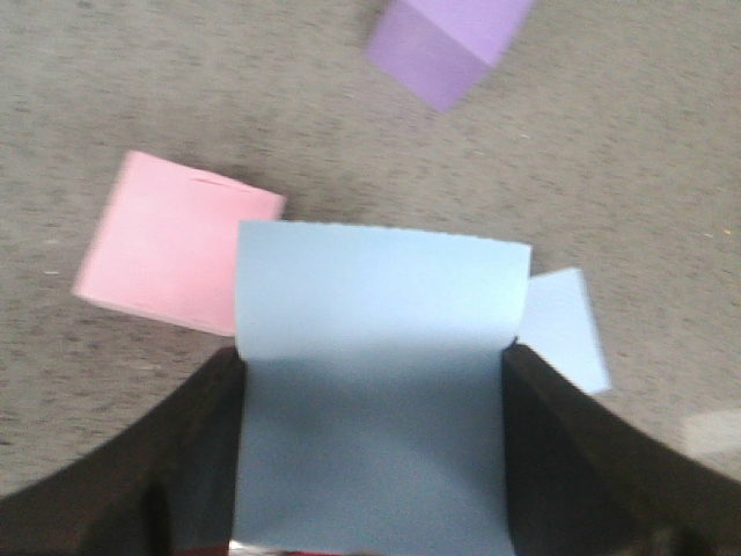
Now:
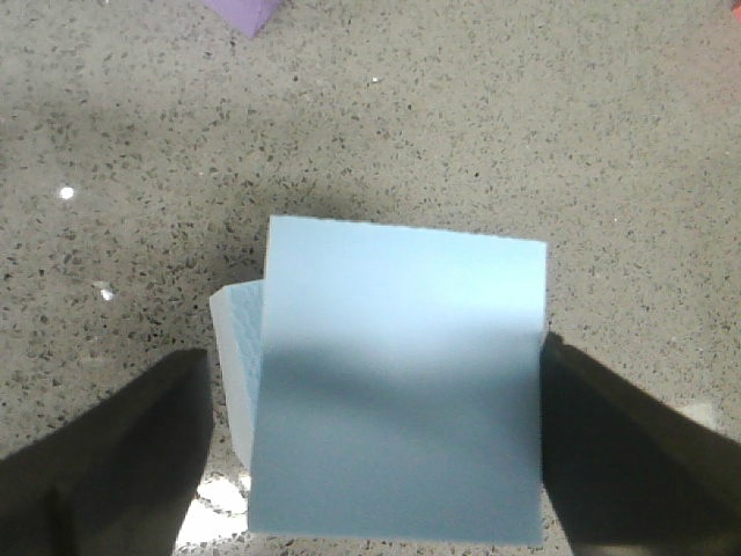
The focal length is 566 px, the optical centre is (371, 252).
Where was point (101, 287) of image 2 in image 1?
hidden
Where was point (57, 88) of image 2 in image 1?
[320, 160]
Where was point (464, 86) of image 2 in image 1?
[589, 139]
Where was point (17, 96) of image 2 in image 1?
[298, 168]
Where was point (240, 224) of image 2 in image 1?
hidden
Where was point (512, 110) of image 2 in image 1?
[625, 155]
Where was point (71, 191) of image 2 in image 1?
hidden
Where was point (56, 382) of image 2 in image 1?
hidden
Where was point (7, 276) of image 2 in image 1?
hidden
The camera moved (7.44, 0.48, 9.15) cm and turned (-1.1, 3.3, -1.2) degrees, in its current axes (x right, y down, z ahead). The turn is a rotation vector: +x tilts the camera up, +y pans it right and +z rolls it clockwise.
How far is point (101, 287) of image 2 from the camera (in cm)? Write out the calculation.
Match in image 1: hidden, so can't triangulate
Depth ≈ 21.1 cm
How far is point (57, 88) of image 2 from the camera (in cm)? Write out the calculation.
Match in image 1: (320, 160)
Lens distortion: small
Corrected for the turn = (320, 160) rotated by (1.1, -3.3, 1.2) degrees = (289, 147)
Disparity in x = 289 - 57 = 232 px
Pixels from centre = 289 - 371 = -82 px
Depth = (focal length * move right - pixels from centre * move ahead) / disparity = (566 * 7.44 - (-82) * 9.15) / 232 = (4211.04 - (-750.3)) / 232 = 4961.34 / 232 = 21.4 cm
